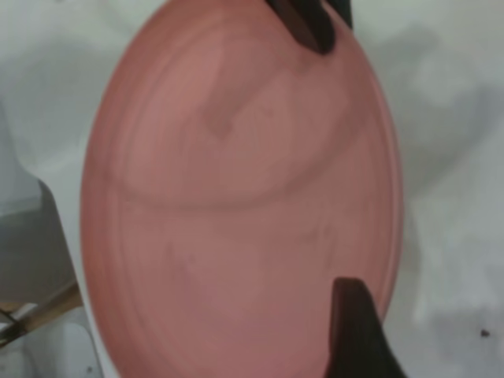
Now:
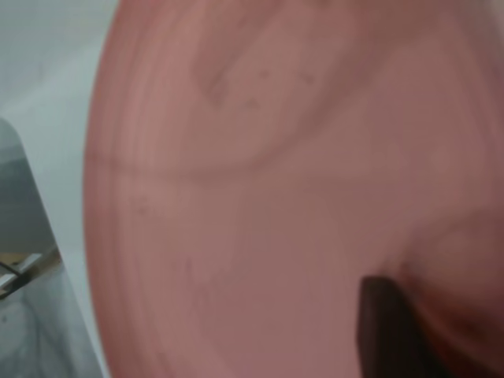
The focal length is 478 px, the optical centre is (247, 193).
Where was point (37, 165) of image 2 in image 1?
[66, 222]
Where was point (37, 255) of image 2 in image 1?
[32, 305]
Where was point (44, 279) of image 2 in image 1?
[46, 329]
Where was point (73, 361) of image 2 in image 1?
out of view
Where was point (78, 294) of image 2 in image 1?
[97, 342]
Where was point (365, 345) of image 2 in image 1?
on the gripper
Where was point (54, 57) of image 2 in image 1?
[88, 126]
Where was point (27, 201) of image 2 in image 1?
[30, 251]
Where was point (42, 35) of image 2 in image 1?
[78, 107]
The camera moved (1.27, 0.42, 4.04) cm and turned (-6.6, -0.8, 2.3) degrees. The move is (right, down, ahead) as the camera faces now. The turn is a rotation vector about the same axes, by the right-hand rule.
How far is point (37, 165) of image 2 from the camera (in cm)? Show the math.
Match in image 1: (66, 222)
Lens distortion: small
Without the rotation = (66, 222) rotated by (6.6, 0.8, -2.3) degrees = (74, 174)
Parallax in x = 74 - 37 = 37 px
Pixels from centre = 74 - 247 = -173 px
Depth = (focal length * move right - pixels from centre * move ahead) / parallax = (478 * 1.27 - (-173) * 4.04) / 37 = (607.06 - (-698.92)) / 37 = 1305.98 / 37 = 35.3 cm
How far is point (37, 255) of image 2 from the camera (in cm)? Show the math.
Match in image 1: (32, 305)
Lens distortion: small
Without the rotation = (32, 305) rotated by (6.6, 0.8, -2.3) degrees = (48, 256)
Parallax in x = 48 - 37 = 11 px
Pixels from centre = 48 - 247 = -199 px
Depth = (focal length * move right - pixels from centre * move ahead) / parallax = (478 * 1.27 - (-199) * 4.04) / 11 = (607.06 - (-803.96)) / 11 = 1411.02 / 11 = 128.3 cm
